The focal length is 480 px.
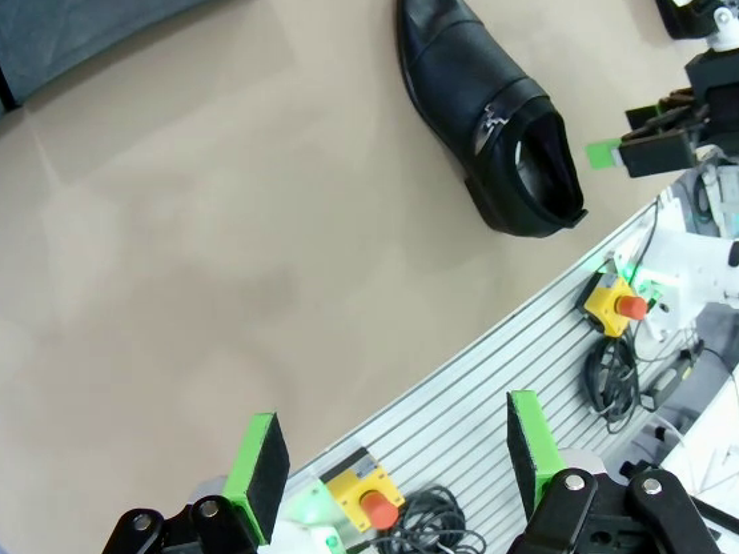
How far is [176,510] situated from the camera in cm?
38.8

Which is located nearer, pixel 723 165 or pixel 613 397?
pixel 613 397

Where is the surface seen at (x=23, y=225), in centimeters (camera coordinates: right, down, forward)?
(-27.2, -4.1, 31.0)

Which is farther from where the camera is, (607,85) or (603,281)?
(603,281)

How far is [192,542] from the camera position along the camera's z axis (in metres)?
0.089

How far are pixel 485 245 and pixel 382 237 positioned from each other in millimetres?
116

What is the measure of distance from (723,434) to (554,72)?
3.187ft

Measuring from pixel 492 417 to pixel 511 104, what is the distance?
0.487 m

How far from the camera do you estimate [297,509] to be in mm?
575

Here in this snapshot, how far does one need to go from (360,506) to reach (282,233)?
0.356 metres

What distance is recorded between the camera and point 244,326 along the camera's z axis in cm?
39.6

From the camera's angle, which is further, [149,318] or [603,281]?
[603,281]

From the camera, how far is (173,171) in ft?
1.168

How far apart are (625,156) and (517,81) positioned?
0.117 m

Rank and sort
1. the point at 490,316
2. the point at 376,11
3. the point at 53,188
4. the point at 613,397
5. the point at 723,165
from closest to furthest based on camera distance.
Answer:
1. the point at 53,188
2. the point at 376,11
3. the point at 490,316
4. the point at 613,397
5. the point at 723,165

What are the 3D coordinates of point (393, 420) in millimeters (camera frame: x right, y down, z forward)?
(31, 191, 628)

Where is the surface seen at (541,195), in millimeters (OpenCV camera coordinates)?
(157, -76, 421)

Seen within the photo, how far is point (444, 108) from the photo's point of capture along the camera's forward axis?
1.338 ft

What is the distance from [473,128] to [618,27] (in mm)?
349

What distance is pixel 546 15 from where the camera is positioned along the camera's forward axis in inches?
18.88

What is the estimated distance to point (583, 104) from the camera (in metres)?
0.518

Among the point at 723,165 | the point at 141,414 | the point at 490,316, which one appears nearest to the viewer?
the point at 141,414

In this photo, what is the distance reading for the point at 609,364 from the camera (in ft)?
2.476
